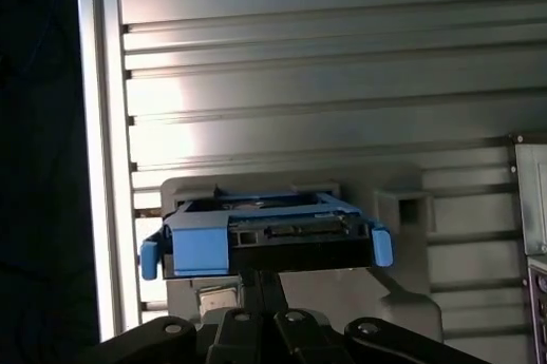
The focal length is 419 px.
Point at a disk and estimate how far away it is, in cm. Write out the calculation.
Position in the image: (293, 235)
Endpoints: (147, 237), (380, 224)
Size in pixels = sqrt((380 - 147)^2 + (237 - 224)^2) = 233 px
Physical size ≈ 11.3 cm
Depth = focal length * physical size / size in pixels = 419 * 11.3 / 233 = 20.3 cm
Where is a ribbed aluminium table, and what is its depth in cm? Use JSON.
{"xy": [315, 29], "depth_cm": 35.6}
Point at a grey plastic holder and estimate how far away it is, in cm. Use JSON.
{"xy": [405, 209], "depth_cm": 33.2}
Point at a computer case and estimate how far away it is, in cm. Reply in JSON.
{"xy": [542, 231], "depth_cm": 33.2}
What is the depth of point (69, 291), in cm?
117.8
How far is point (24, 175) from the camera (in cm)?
118.2
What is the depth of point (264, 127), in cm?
35.6
